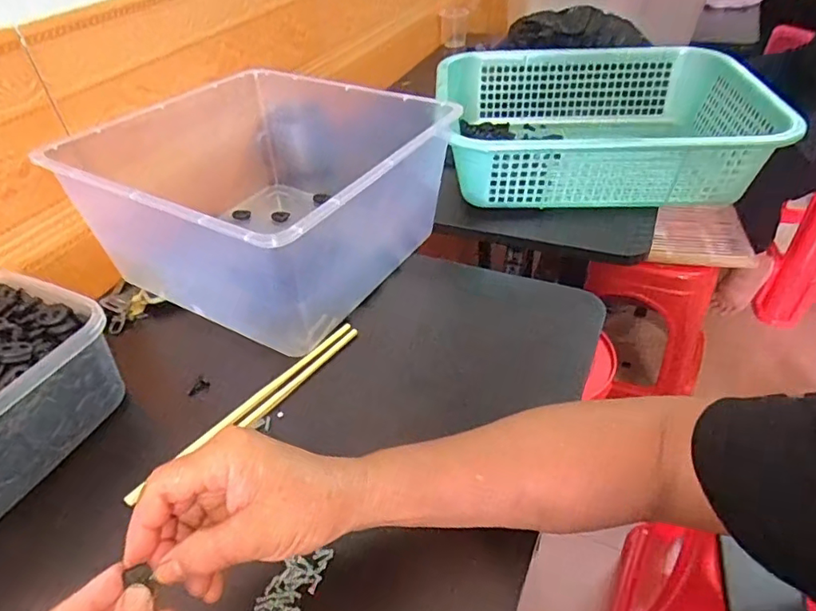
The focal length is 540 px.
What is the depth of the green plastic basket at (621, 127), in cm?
67.9
